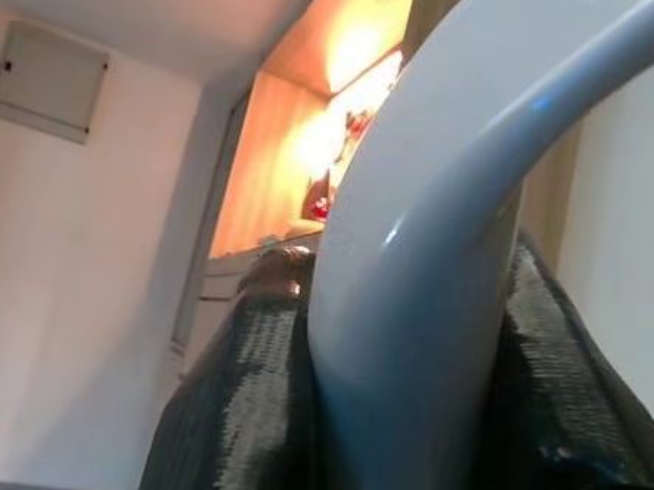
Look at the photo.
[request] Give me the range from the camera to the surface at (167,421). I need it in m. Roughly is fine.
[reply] 0.06 meters
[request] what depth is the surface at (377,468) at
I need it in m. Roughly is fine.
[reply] 0.06 meters
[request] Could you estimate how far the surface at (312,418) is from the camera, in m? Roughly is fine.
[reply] 0.06 meters
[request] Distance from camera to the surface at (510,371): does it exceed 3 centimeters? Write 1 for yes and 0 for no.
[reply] 1
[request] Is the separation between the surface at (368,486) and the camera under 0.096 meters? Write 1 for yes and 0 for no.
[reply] 1
